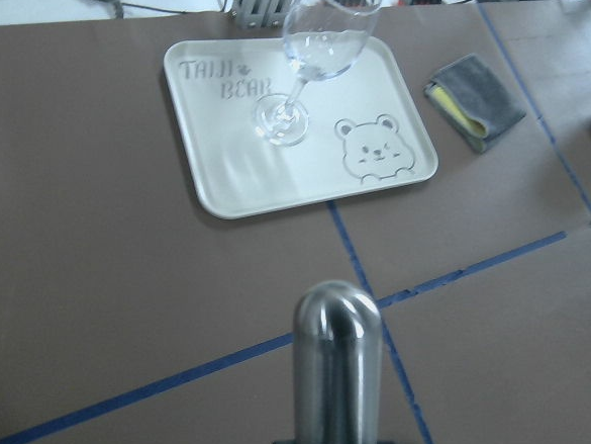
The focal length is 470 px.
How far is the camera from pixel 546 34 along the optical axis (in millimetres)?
803

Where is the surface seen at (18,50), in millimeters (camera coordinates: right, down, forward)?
(-287, -178, 487)

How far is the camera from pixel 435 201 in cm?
58.5

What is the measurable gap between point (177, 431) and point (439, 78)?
0.552 meters

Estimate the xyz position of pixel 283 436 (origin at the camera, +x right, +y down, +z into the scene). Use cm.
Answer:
(-1.1, 19.3, 42.6)

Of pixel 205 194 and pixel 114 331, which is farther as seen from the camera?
pixel 205 194

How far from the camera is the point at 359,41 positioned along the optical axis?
42.2 cm

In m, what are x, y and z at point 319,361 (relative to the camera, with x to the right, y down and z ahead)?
(0.006, 0.035, 0.119)

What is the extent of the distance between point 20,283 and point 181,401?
171 millimetres

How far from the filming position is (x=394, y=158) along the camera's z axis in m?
0.588

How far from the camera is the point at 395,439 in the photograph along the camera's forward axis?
1.493 feet

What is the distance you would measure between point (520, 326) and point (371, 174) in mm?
251

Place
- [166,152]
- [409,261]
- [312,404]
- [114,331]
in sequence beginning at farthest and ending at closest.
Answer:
1. [409,261]
2. [166,152]
3. [114,331]
4. [312,404]

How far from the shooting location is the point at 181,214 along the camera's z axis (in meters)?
0.474

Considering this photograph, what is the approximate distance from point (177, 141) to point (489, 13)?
0.585 metres

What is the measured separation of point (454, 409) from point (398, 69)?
0.434m

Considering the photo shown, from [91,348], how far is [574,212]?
632 millimetres

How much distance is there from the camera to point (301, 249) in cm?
50.2

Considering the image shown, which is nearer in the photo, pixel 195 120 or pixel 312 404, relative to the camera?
pixel 312 404

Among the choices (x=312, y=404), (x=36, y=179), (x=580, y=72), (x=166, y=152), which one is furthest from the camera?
(x=580, y=72)

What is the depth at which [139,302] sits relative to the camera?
43.0 centimetres

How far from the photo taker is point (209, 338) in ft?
1.435

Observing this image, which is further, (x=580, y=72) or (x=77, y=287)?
(x=580, y=72)
